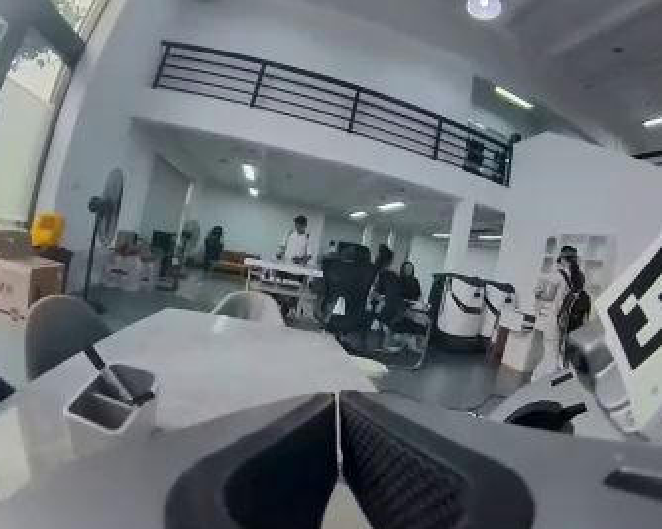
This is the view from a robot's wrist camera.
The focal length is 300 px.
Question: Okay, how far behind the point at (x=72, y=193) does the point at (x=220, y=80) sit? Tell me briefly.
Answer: 3.5 feet farther.

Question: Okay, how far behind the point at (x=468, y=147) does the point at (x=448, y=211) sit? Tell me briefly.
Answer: 2.8 feet farther.

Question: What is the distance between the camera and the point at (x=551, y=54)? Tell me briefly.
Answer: Somewhere near 13.4 feet.

